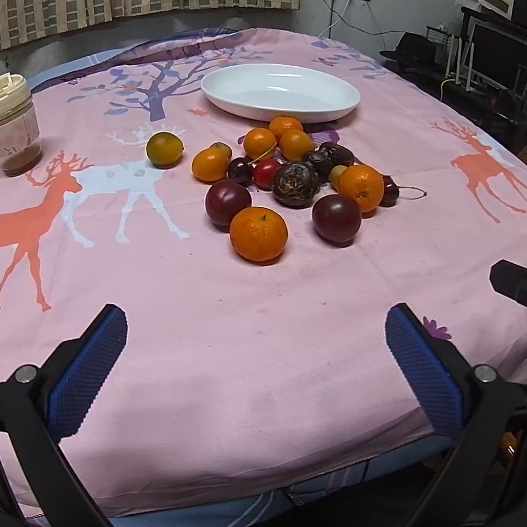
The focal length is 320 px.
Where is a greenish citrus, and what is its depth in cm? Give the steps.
Location: (163, 150)
Opposite edges: (164, 131), (164, 169)
Size in pixels = 169 - 131 = 38 px
Physical size ≈ 4.2 cm
Depth = focal length × physical size / size in pixels = 320 × 4.2 / 38 = 35.4 cm
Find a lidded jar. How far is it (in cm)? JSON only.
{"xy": [10, 127], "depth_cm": 28.5}
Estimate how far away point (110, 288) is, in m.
0.217
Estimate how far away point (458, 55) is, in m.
1.214
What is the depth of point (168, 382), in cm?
16.2
